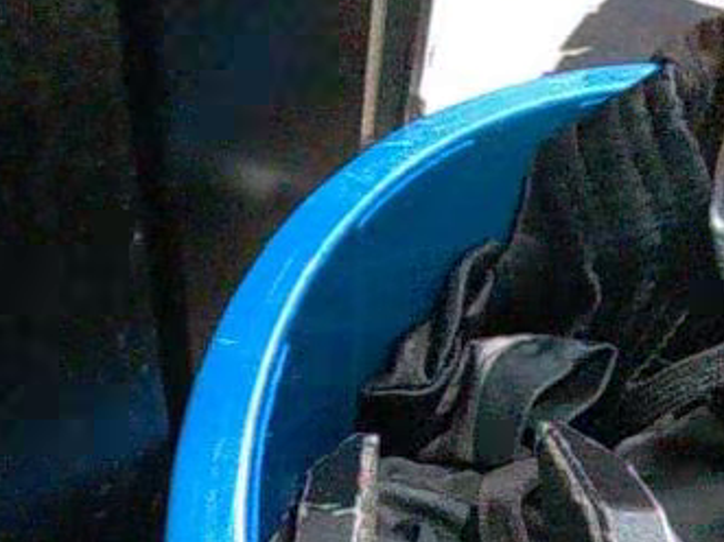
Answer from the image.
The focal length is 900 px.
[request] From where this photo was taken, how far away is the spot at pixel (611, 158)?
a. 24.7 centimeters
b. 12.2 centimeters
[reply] a. 24.7 centimeters
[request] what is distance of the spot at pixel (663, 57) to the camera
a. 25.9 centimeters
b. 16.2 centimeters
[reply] a. 25.9 centimeters
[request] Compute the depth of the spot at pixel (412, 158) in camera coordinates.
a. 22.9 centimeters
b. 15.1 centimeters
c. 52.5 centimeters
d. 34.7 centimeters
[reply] a. 22.9 centimeters
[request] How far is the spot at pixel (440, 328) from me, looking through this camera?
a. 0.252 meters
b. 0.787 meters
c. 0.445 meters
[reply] a. 0.252 meters
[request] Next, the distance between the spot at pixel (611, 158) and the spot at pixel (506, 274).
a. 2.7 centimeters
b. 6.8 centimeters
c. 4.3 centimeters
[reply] c. 4.3 centimeters
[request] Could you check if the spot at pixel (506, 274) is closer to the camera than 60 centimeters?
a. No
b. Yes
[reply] b. Yes
